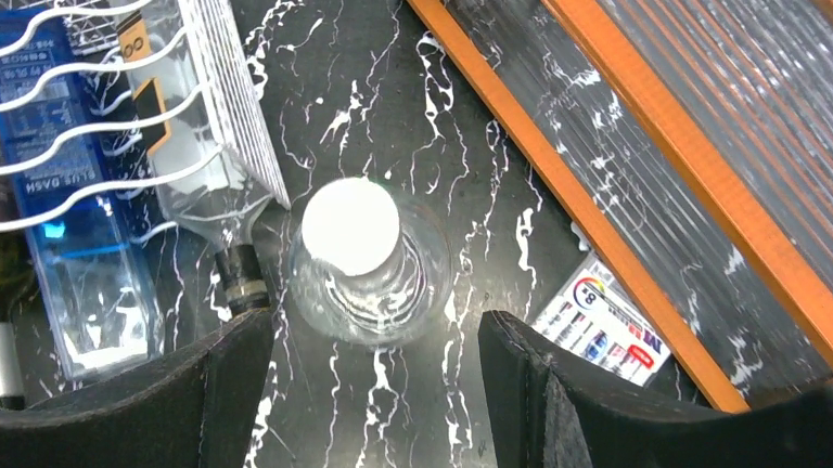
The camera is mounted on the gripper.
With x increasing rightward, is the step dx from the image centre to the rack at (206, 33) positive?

No

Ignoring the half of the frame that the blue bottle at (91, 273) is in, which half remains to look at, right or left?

Right

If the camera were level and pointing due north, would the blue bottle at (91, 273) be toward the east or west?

West

